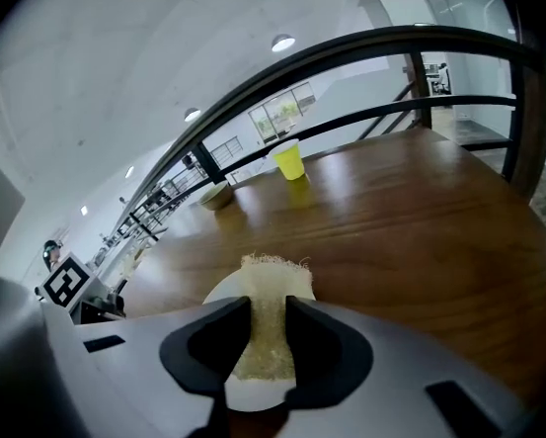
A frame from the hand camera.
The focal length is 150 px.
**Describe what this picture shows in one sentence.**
A gripper with black fingers is at a pale, rough-textured, sponge-like item over a white plate on a brown wooden table, with a yellow cup and a bowl farther back near a black railing.

**Between the point at column 272, row 357 and the point at column 350, row 298, which is further from where the shot was taken?**
point at column 350, row 298

**Determine whether the yellow cup at pixel column 291, row 159 is positioned farther from the camera than the sponge at pixel column 271, row 300. Answer yes or no.**
Yes.

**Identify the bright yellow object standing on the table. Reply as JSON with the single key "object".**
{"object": "cup"}

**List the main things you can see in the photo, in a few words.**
Wooden table, yellow cup, bowl, white plate, sponge-like item, black gripper, railing

